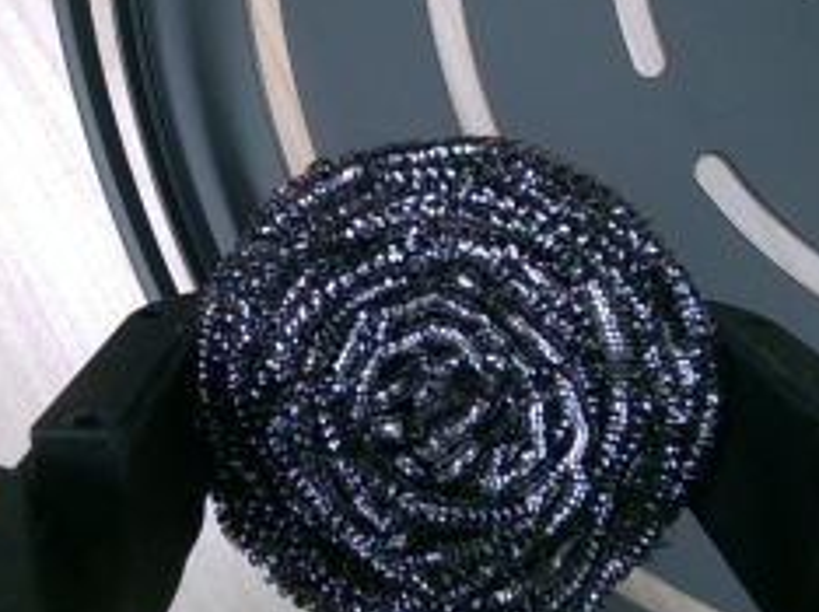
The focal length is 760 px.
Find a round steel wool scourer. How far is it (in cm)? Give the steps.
Pixel: (456, 323)
Edges: (294, 595), (600, 187)
Span in the image = √((600 − 294)² + (595 − 187)²) = 510 px
Actual span ≈ 5.4 cm
Depth = focal length × actual span ÷ span in the image = 760 × 5.4 ÷ 510 = 8.0 cm
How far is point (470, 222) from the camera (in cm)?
7.7
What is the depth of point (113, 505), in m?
0.068
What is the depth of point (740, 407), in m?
0.082
